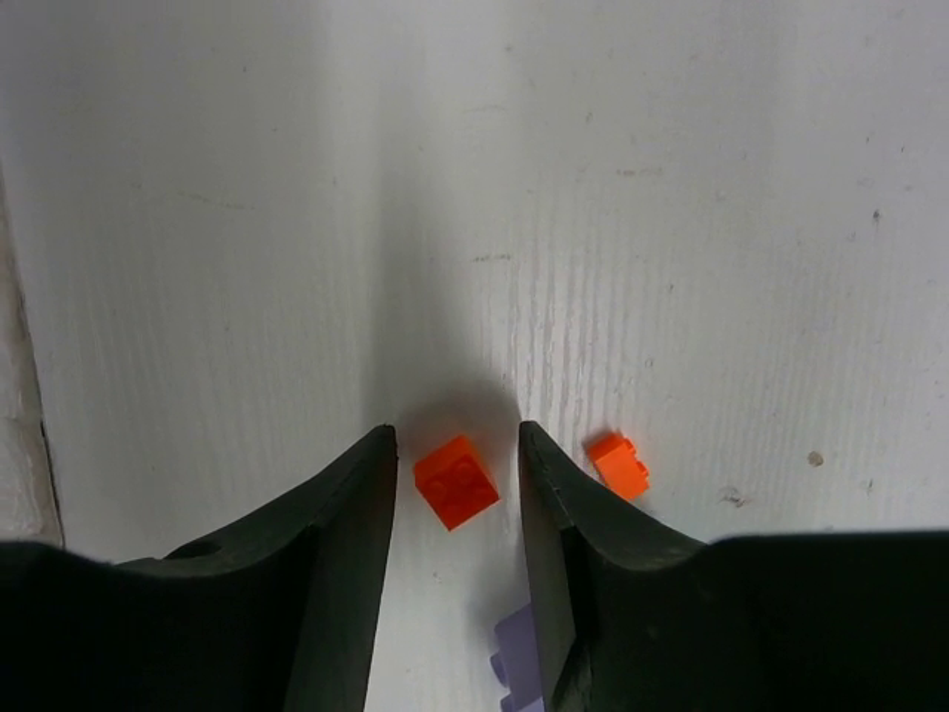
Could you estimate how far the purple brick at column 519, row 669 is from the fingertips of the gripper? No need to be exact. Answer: 6 cm
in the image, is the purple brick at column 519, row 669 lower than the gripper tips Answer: yes
